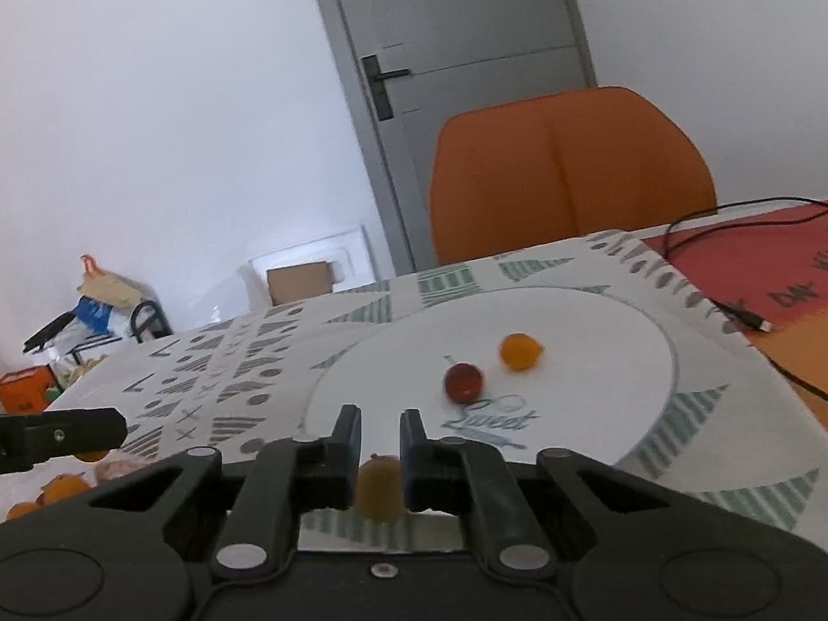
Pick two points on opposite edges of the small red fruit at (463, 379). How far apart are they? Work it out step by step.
Actual span ≈ 2.5 cm
Edges: (458, 402), (468, 364)
Apparent span = √((468 - 458)² + (402 - 364)²) = 39 px
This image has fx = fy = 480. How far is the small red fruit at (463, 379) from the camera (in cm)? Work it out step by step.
Depth = focal length · actual span / apparent span = 480 · 2.5 / 39 = 30.8 cm
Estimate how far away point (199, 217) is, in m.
1.792
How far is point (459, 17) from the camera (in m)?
1.461
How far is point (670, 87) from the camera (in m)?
1.029
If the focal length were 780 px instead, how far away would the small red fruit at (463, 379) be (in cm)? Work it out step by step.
Depth = focal length · actual span / apparent span = 780 · 2.5 / 39 = 50.0 cm
